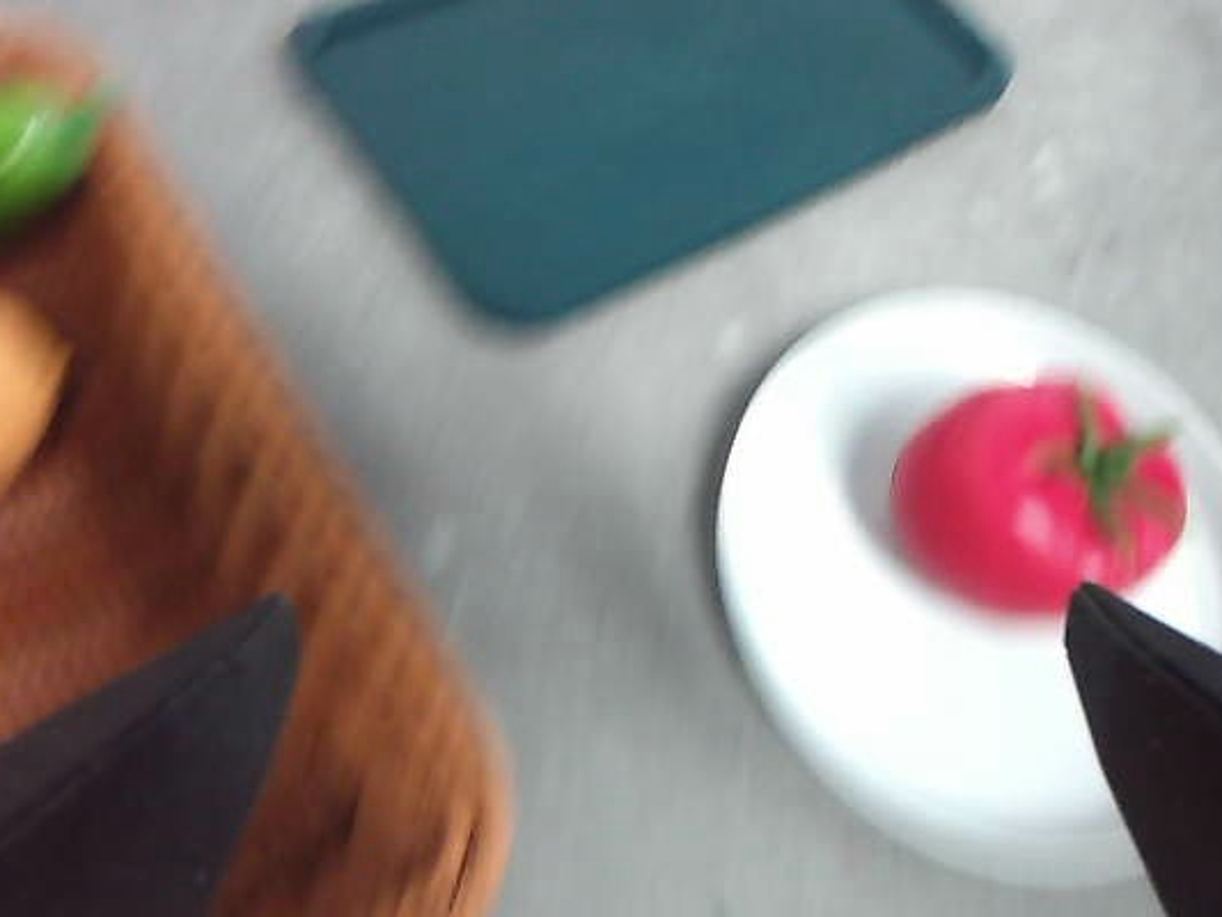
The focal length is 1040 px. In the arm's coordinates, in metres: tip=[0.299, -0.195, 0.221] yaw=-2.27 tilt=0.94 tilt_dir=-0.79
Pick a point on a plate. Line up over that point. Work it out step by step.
Plate: at (808, 576)
Going straight down, the gripper lands at: (604, 866)
Gap right in the picture ≈ 0.061 m
Gap up in the picture ≈ 0.083 m
Picture right, in the arm's axes = (cos(yaw), sin(yaw)) = (cos(-2.27), sin(-2.27)) = (-0.644, -0.765)
Picture up, in the arm's axes = (-sin(yaw), cos(yaw)) = (0.765, -0.644)
Move = gap right * picture right + gap up * picture up = 0.061 * (-0.644, -0.765) + 0.083 * (0.765, -0.644) = (0.024, -0.100) m
Goal = tip + move = (0.299, -0.195) + (0.024, -0.100) = (0.323, -0.295) m
Distance to move = sqrt(0.024^2 + (-0.100)^2) = 0.103 m
Already lined up (within 0.02 m)? 0.103 >= 0.02, so no
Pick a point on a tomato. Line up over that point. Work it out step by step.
Tomato: at (1035, 496)
Going straight down, the gripper lands at: (604, 866)
Gap right in the picture ≈ 0.110 m
Gap up in the picture ≈ 0.083 m
Picture right, in the arm's axes = (cos(yaw), sin(yaw)) = (cos(-2.27), sin(-2.27)) = (-0.644, -0.765)
Picture up, in the arm's axes = (-sin(yaw), cos(yaw)) = (0.765, -0.644)
Move = gap right * picture right + gap up * picture up = 0.110 * (-0.644, -0.765) + 0.083 * (0.765, -0.644) = (-0.007, -0.138) m
Goal = tip + move = (0.299, -0.195) + (-0.007, -0.138) = (0.292, -0.333) m
Distance to move = sqrt((-0.007)^2 + (-0.138)^2) = 0.138 m
Already lined up (within 0.02 m)? 0.138 >= 0.02, so no
